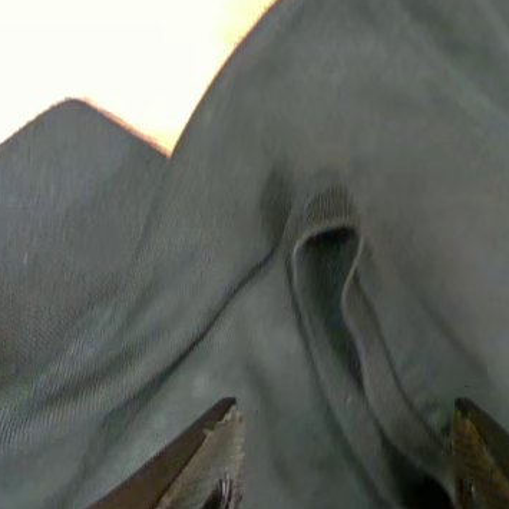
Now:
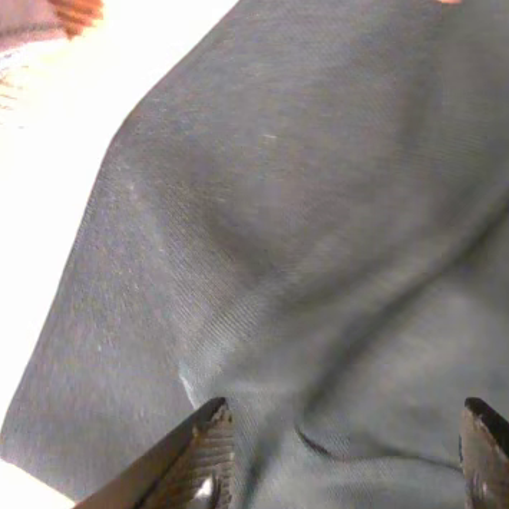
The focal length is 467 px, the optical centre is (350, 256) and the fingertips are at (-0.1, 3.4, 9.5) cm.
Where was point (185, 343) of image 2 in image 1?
out of view
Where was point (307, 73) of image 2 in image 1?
[60, 205]
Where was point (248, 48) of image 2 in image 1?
[2, 184]
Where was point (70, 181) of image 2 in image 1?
out of view
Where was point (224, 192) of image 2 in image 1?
out of view
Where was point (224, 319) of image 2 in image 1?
out of view
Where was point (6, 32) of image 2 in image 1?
out of view
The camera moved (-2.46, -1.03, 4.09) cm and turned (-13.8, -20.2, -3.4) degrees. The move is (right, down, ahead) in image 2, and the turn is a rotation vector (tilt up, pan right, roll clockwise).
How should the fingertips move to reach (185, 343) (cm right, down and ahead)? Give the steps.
In image 1: out of view, so can't triangulate
Depth by eye ≈ 14.6 cm
Right of the camera = (x − centre x) × depth / focal length = (185 − 350) × 14.6 / 467 = -5.2 cm
Down from the camera = (y − centre y) × depth / focal length = (343 − 256) × 14.6 / 467 = 2.7 cm
From the fingertips = (right, down, depth) − fingertips = (-5.2, 2.7, 14.6) − (-0.1, 3.4, 9.5) = (-5.1, -0.7, 5.1) cm
Would the fingertips close on that exact spot? no
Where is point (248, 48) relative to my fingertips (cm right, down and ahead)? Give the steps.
In image 1: (2, 184)
Lens distortion: too large to triangulate
Depth by eye ≈ 11.8 cm
Right of the camera = (x − centre x) × depth / focal length = (248 − 350) × 11.8 / 467 = -2.6 cm
Down from the camera = (y − centre y) × depth / focal length = (48 − 256) × 11.8 / 467 = -5.3 cm
From the fingertips = (right, down, depth) − fingertips = (-2.6, -5.3, 11.8) − (-0.1, 3.4, 9.5) = (-2.5, -8.7, 2.3) cm
Would the fingertips close on that exact spot? no
